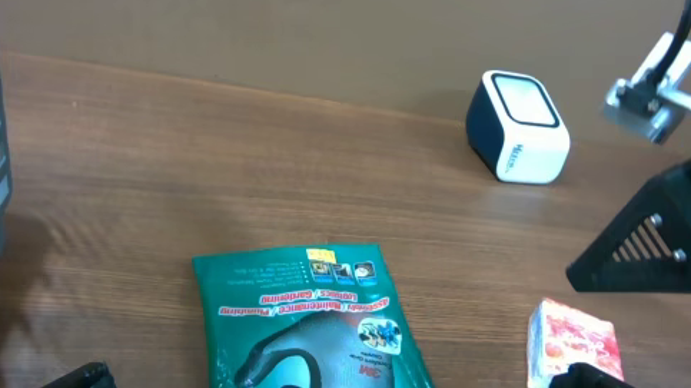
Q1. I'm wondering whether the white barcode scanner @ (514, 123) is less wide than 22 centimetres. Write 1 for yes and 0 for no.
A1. 1

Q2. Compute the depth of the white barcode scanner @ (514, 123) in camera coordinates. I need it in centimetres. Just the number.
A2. 50.9

